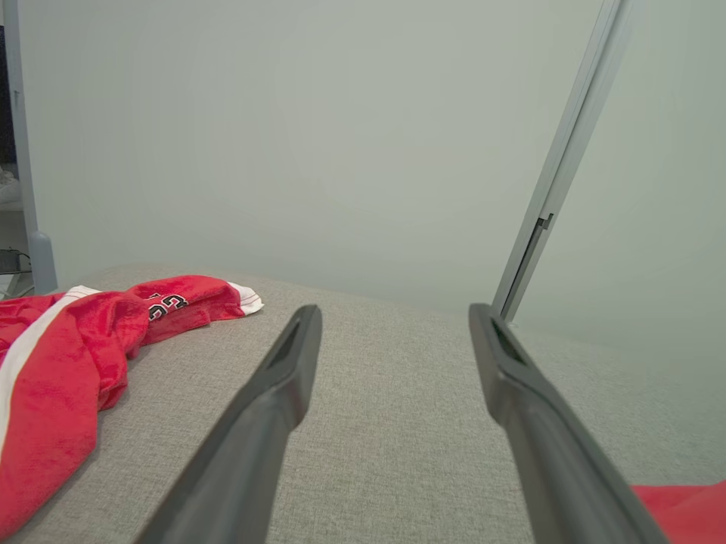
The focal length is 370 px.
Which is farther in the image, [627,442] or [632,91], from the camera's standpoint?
[632,91]

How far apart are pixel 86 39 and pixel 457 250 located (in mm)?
759

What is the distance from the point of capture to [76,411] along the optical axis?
0.739ft

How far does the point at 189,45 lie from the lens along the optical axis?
26.19 inches

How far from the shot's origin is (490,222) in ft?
2.413

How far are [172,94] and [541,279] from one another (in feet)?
2.643

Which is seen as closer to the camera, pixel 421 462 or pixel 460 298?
pixel 421 462

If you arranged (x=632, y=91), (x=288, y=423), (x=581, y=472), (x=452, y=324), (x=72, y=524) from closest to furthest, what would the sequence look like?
(x=581, y=472) → (x=288, y=423) → (x=72, y=524) → (x=452, y=324) → (x=632, y=91)

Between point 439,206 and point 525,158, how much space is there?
187mm

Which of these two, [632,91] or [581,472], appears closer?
[581,472]

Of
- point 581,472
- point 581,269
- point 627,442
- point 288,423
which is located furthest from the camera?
point 581,269

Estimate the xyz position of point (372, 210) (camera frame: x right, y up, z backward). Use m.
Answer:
(0.020, 0.121, -0.743)

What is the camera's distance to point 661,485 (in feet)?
0.857

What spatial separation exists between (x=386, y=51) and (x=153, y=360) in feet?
1.956

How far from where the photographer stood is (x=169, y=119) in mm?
711

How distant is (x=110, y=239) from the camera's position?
807 mm

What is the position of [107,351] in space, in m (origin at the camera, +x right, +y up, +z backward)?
(-0.176, -0.055, -0.269)

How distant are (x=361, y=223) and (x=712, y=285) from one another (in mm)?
804

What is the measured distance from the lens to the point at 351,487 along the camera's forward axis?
0.231 metres

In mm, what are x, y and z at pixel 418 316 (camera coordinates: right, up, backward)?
(73, -59, -479)

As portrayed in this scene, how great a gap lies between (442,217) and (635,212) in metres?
0.403

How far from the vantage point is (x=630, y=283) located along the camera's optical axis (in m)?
0.763

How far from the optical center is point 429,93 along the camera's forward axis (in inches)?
26.06
